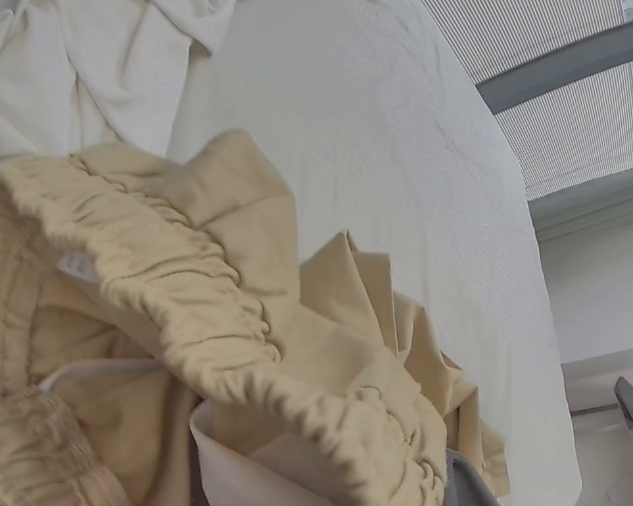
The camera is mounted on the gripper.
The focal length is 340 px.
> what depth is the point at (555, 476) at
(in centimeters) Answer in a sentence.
From the lens, the point at (555, 476) is about 53.8cm away.
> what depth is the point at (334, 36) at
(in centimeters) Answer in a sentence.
From the lens, the point at (334, 36) is about 38.1cm away.
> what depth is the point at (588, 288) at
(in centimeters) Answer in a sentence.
From the lens, the point at (588, 288) is about 154.4cm away.
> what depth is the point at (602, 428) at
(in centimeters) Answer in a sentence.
From the lens, the point at (602, 428) is about 158.3cm away.
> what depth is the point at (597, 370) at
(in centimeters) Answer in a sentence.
From the lens, the point at (597, 370) is about 166.1cm away.
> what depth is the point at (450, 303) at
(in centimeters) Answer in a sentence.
From the lens, the point at (450, 303) is about 39.8cm away.
